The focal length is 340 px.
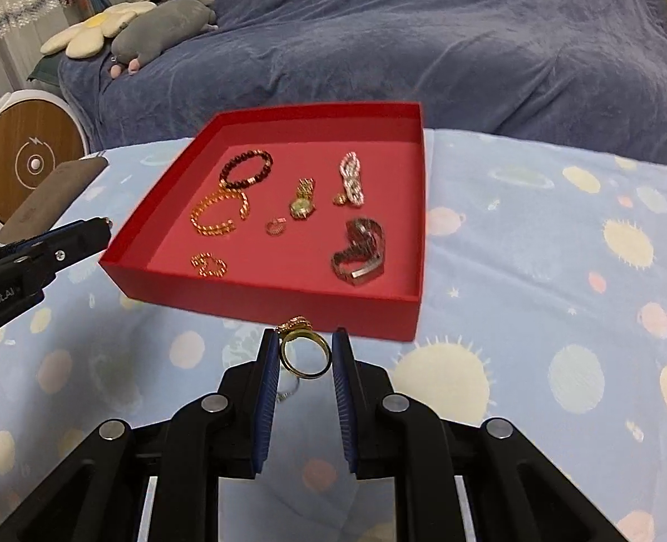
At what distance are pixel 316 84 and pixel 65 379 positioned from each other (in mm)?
771

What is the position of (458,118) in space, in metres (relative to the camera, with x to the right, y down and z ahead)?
(0.290, -0.339, 0.687)

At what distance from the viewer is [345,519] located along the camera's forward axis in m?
0.147

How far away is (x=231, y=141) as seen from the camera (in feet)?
1.274

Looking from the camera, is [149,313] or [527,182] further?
[527,182]

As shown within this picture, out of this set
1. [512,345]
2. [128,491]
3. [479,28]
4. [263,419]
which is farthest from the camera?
[479,28]

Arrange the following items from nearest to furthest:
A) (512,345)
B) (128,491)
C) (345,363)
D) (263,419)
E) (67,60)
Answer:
(128,491) < (263,419) < (345,363) < (512,345) < (67,60)

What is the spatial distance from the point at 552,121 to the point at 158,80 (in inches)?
42.22

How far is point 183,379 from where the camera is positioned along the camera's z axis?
0.691ft

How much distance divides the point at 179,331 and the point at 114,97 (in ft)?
3.493

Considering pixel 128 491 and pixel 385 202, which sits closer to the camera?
pixel 128 491

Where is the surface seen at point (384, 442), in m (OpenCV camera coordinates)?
(0.012, 0.039, 0.070)

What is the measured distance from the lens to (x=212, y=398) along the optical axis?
0.077 meters

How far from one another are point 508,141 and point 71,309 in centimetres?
49.5

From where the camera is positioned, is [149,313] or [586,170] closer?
[149,313]

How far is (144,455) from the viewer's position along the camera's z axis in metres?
0.060

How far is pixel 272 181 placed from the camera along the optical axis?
338 millimetres

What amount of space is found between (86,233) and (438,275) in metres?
0.225

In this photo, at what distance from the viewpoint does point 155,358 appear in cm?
22.3

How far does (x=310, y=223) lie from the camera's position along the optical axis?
29.1cm

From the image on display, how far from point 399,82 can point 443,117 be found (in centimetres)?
12.7

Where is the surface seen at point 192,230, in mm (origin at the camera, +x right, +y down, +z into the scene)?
(-134, -38, 306)

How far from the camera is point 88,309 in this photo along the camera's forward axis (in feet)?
0.852
